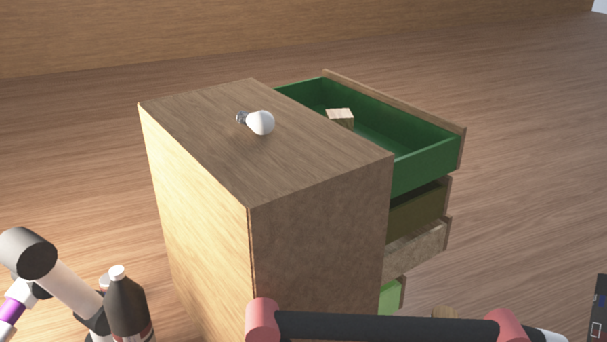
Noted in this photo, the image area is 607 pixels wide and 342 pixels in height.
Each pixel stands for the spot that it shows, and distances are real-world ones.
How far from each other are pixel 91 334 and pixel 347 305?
663 mm

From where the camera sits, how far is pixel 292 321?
700mm

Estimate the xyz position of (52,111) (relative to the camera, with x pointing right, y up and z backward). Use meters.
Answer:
(-1.390, 0.328, -2.536)

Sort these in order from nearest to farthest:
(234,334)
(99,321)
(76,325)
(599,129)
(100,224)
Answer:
(234,334) → (99,321) → (76,325) → (100,224) → (599,129)

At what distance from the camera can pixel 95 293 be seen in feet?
3.53

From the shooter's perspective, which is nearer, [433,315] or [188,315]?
[433,315]

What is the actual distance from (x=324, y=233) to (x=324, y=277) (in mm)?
102

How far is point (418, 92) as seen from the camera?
9.048ft

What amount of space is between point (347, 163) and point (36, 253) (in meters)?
0.63

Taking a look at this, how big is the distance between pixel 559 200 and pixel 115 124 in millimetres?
2087

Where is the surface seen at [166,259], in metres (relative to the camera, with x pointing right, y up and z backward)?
(-0.440, -0.284, -1.470)

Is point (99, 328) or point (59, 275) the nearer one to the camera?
point (59, 275)

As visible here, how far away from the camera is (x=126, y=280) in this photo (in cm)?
98.7

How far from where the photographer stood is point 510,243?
5.011ft

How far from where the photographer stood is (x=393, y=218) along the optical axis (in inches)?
37.01

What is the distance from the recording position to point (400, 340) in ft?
2.32

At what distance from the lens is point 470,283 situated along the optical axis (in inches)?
53.95
